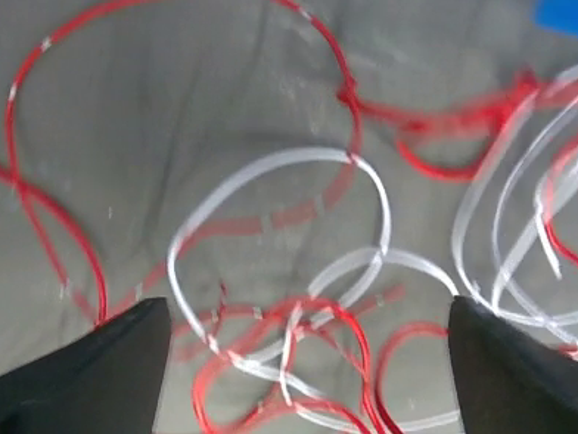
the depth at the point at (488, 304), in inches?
The point at (488, 304) sits about 8.9 in away.
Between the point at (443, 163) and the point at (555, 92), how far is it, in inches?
I'd say 1.8 in.
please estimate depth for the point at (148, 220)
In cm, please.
16.5 cm.
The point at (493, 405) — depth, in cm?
Somewhere near 10.8 cm.
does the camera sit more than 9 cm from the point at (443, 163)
yep
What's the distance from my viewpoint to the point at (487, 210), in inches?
Around 8.0 in.
